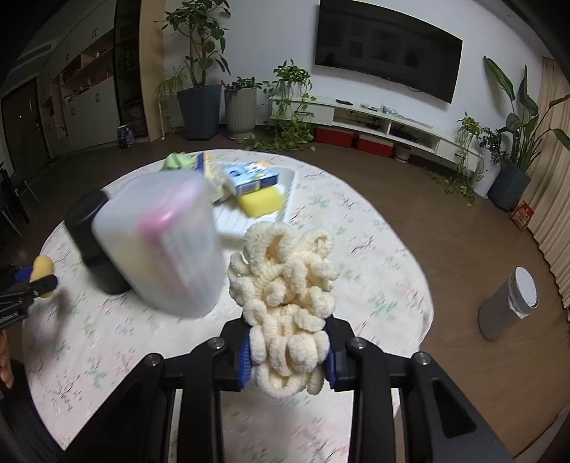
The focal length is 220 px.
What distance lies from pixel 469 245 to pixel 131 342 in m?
1.59

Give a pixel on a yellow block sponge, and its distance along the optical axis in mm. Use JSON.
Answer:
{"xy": [258, 203], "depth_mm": 317}

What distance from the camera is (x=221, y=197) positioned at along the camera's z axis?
33.2 cm

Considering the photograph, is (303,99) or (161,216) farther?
(303,99)

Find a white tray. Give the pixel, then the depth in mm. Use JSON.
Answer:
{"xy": [235, 219], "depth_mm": 321}

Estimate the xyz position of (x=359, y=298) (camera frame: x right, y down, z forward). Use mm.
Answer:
(85, 59, 239)

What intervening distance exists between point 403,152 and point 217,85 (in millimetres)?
1811

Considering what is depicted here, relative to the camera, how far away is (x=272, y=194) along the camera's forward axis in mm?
327

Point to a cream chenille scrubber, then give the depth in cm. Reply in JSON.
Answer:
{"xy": [283, 299], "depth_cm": 9.4}

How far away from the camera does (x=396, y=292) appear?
0.24 m

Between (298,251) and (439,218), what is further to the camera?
(439,218)

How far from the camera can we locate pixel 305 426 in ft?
0.47

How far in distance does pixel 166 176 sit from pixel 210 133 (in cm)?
200.9

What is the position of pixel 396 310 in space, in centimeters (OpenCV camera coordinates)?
(13.0, 7.4, 22.5)

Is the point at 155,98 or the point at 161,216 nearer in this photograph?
the point at 161,216

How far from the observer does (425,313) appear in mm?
222

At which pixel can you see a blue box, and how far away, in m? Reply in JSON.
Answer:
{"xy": [251, 176], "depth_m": 0.315}

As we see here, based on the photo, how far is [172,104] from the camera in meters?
1.75

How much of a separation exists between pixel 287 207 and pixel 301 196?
84mm

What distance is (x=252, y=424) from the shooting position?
0.14 m

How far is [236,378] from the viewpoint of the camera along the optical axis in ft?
0.22
